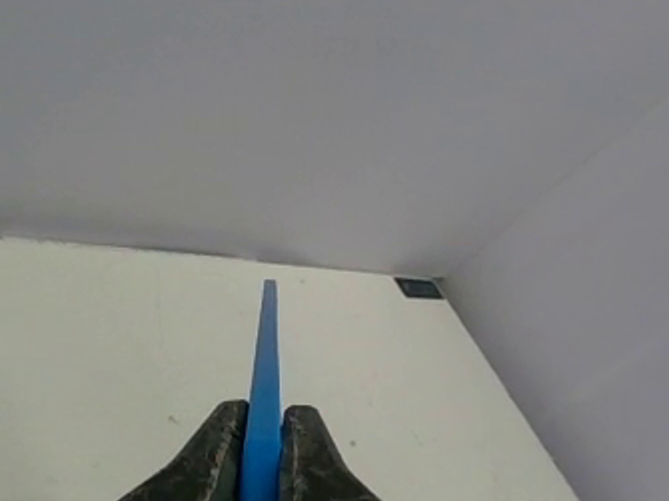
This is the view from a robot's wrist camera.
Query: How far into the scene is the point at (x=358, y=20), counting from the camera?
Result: approximately 61.0 centimetres
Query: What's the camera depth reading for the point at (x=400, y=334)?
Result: approximately 94.8 centimetres
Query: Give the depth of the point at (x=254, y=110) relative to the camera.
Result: approximately 63.3 centimetres
